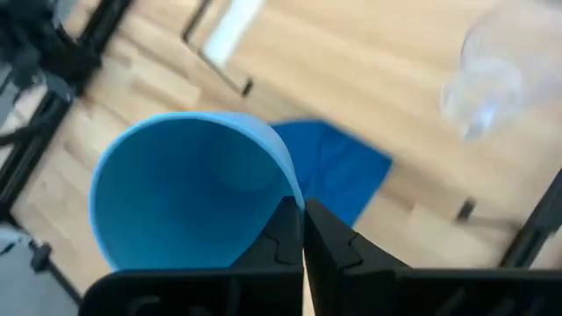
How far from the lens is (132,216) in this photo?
120mm

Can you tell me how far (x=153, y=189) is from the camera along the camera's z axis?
13.6cm

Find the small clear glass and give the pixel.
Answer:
(500, 72)

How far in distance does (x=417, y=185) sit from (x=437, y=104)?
16.1 cm

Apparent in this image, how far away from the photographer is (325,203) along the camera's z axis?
429mm

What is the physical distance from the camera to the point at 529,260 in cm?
33.9

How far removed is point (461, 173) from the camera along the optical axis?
260 mm

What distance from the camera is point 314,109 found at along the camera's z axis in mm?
316

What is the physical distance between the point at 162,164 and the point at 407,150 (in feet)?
0.76

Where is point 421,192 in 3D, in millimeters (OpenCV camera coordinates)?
(200, 46, 400)

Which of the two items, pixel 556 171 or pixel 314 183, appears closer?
pixel 556 171

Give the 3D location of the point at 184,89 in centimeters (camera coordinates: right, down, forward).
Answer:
(-18.7, -13.9, 56.3)

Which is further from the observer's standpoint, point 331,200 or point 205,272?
point 331,200

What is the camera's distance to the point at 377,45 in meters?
0.31

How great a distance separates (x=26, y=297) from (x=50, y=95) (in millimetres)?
448

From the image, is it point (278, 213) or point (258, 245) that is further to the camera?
point (278, 213)

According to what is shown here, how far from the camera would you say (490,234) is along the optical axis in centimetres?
36.8

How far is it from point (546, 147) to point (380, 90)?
0.15m
